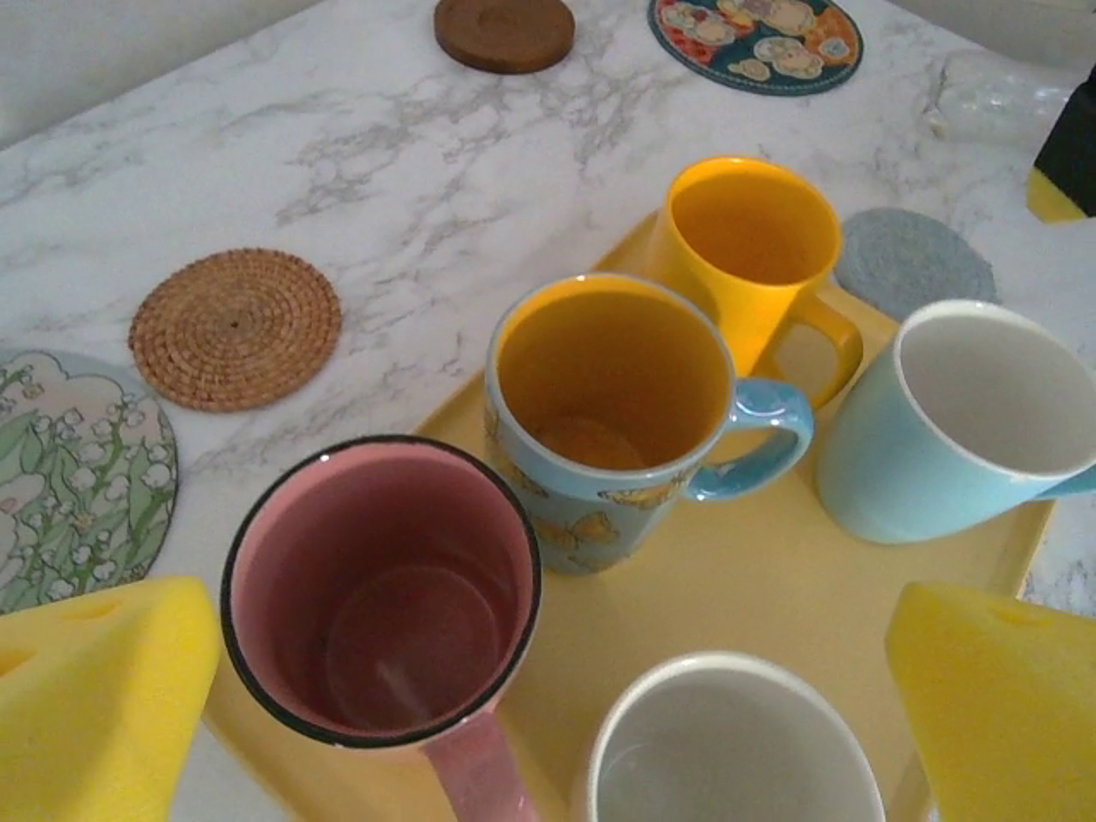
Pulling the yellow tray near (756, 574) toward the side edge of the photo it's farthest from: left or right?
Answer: Left
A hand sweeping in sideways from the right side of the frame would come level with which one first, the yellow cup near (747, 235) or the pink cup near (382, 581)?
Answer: The yellow cup
